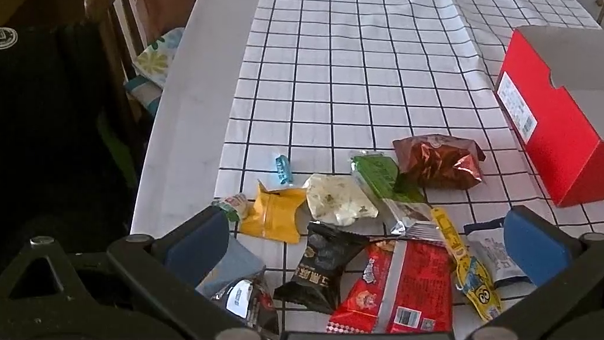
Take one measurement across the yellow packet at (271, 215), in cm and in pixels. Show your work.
Real span ~ 4.5 cm
Edges: (268, 239), (276, 191)
Span in the image = sqrt((276 - 268)**2 + (239 - 191)**2) = 49 px
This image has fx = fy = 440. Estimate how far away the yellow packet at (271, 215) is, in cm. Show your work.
Depth = focal length * real span / span in the image = 440 * 4.5 / 49 = 40.4 cm
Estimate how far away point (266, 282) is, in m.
0.35
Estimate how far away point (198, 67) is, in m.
0.56
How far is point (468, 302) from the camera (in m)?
0.34
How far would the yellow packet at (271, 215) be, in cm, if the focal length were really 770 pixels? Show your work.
Depth = focal length * real span / span in the image = 770 * 4.5 / 49 = 70.7 cm
